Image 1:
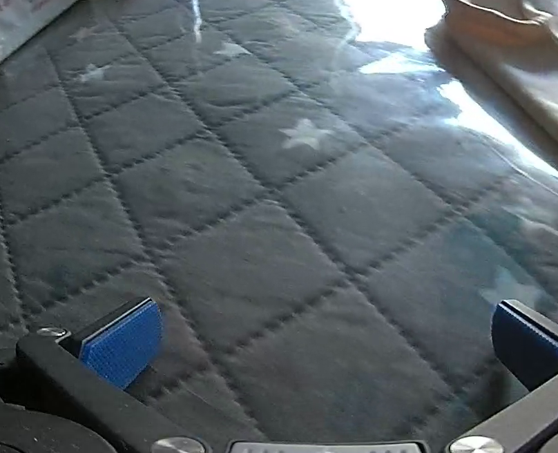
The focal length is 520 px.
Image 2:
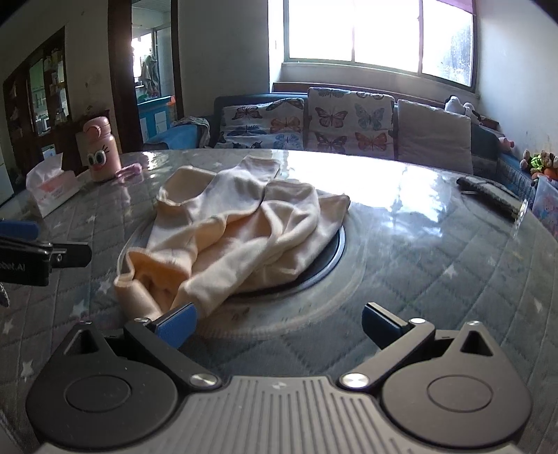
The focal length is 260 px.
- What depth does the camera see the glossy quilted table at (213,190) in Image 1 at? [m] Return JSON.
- {"result_m": 0.214}
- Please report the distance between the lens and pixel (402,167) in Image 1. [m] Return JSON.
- {"result_m": 0.215}
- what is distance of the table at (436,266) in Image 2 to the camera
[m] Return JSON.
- {"result_m": 0.262}
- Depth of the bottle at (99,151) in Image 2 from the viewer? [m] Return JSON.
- {"result_m": 0.457}
